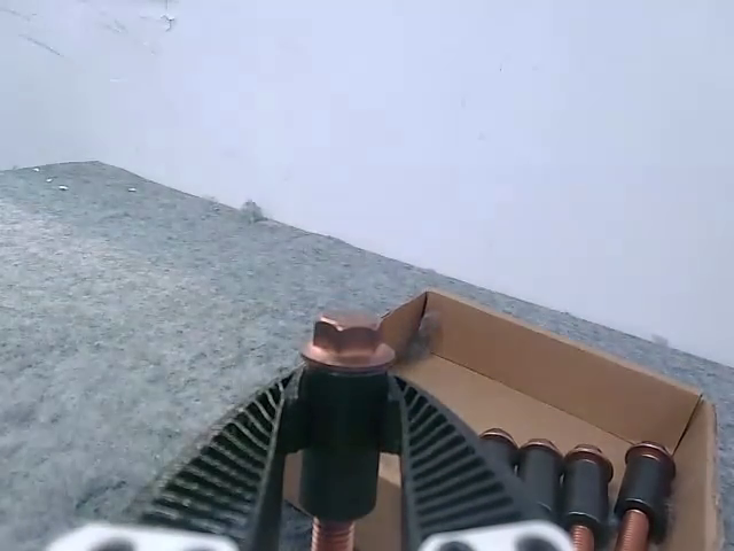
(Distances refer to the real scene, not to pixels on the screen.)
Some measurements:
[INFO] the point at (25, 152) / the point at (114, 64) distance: 23 centimeters
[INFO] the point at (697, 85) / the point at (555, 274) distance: 16 centimeters
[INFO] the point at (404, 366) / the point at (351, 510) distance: 18 centimeters
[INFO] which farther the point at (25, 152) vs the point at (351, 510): the point at (25, 152)
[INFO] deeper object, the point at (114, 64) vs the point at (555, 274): the point at (114, 64)
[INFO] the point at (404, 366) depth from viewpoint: 30 centimeters
